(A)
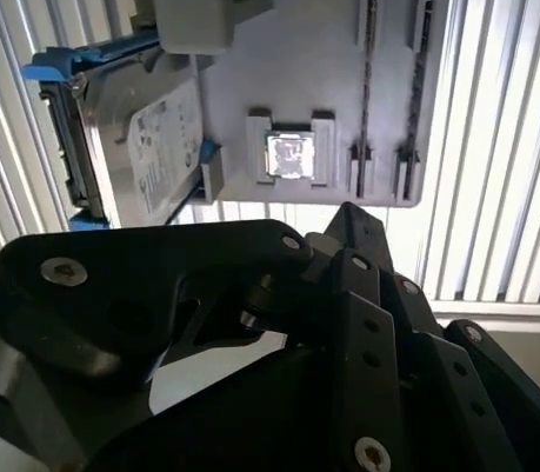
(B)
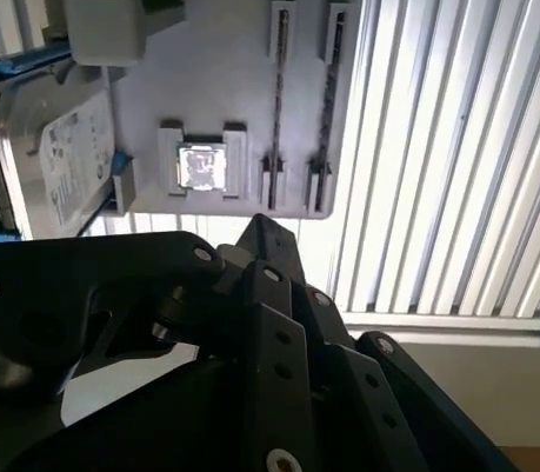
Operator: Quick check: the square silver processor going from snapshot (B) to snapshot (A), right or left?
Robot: Right
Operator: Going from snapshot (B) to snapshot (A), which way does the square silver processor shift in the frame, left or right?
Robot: Right
